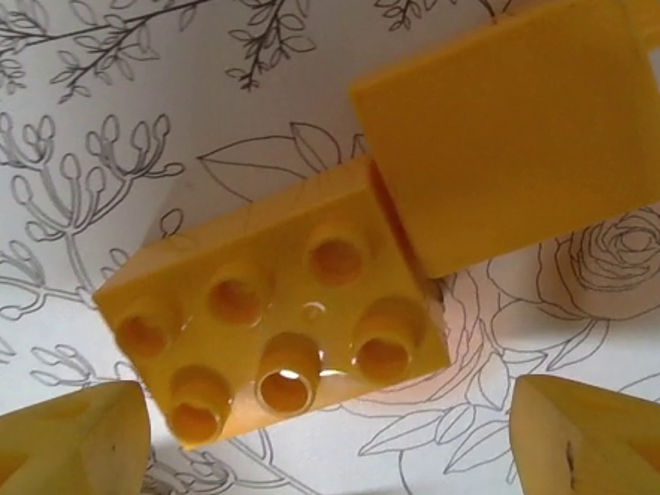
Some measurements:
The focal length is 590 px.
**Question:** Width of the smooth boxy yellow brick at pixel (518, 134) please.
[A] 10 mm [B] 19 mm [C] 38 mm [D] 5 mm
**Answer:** [C]

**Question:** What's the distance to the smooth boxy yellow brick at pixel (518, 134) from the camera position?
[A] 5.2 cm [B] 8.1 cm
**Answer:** [B]

